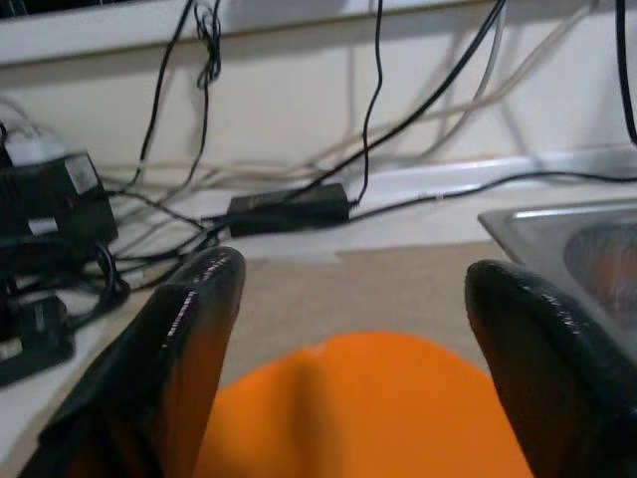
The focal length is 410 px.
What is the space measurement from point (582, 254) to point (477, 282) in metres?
0.367

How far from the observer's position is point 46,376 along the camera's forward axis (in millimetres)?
291

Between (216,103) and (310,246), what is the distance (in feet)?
0.654

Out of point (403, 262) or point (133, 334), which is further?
point (403, 262)

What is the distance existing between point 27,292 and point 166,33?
29.1 cm

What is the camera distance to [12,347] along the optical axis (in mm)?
291

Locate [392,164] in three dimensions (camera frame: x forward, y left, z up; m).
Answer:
(0.495, -0.090, 0.091)

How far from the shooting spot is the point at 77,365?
297 millimetres

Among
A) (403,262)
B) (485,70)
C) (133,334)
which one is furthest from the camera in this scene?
(485,70)

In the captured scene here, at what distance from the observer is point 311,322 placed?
0.305m

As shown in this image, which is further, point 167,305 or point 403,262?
point 403,262

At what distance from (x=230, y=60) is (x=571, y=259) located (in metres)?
0.401

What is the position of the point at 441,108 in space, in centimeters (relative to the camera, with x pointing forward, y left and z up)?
(45.6, -13.9, 14.9)

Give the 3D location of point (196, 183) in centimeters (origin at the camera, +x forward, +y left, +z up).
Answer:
(49.6, 15.3, 6.8)

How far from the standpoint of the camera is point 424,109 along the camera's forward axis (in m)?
0.380

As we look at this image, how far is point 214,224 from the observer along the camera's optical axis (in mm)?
461

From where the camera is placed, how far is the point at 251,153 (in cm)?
48.3

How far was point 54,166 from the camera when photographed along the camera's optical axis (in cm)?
41.4

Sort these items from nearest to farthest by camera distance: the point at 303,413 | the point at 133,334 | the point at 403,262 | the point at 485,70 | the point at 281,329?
1. the point at 133,334
2. the point at 303,413
3. the point at 281,329
4. the point at 403,262
5. the point at 485,70

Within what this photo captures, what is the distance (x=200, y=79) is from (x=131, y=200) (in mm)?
182

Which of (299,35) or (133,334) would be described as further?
(299,35)

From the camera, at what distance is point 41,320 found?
1.018 ft

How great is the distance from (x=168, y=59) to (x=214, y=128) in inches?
3.39
